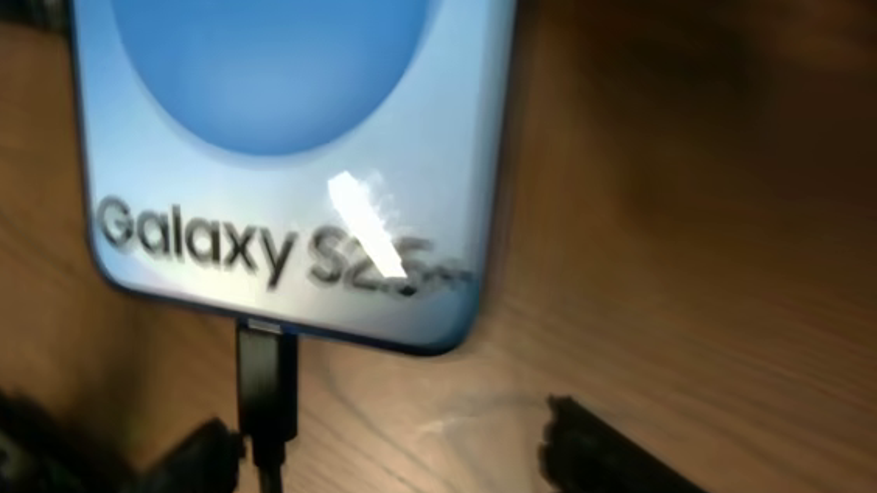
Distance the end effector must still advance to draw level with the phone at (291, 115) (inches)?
0.4 inches more.
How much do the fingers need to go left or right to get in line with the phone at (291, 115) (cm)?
About 1.3 centimetres left, I think.
